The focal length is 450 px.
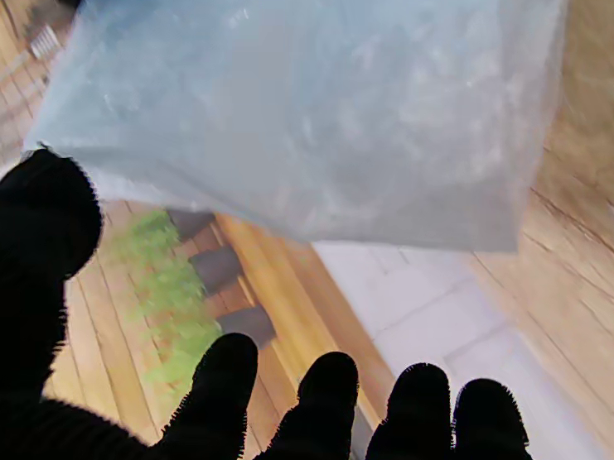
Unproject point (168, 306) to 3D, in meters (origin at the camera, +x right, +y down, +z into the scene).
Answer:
(-0.152, 0.084, 0.486)

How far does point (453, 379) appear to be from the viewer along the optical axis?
432 millimetres

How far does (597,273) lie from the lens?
0.255m

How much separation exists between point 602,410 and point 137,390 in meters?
0.397

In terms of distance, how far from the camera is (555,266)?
0.295 meters

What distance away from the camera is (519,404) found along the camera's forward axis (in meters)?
0.414

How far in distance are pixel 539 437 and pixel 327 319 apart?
210mm

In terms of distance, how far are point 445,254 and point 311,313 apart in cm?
14.9

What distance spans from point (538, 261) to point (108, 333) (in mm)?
412

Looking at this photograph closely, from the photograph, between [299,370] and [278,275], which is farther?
[278,275]

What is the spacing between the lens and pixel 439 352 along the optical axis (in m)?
0.443

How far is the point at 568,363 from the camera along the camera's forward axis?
352 millimetres

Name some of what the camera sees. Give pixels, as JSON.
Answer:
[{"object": "film", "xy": [310, 78]}]

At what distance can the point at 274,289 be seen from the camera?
0.492 meters

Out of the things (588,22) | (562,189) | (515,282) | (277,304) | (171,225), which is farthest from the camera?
(171,225)

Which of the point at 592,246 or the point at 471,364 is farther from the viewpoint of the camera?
the point at 471,364

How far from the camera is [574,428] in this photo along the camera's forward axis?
0.399 m

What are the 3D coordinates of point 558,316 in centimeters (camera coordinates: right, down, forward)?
(17.4, 6.0, 32.7)
